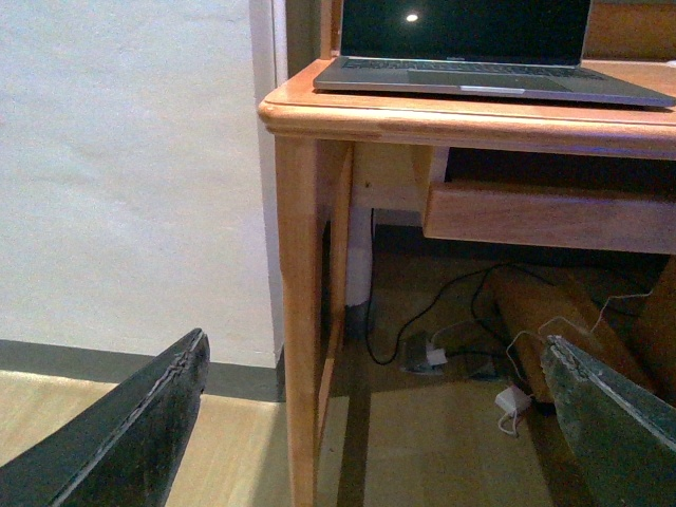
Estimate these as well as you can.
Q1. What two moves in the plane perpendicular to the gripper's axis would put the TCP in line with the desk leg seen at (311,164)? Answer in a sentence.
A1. Shift 3.1 cm left and 3.8 cm down.

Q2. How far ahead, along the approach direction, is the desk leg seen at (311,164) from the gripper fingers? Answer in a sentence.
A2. That'd be 26.8 cm.

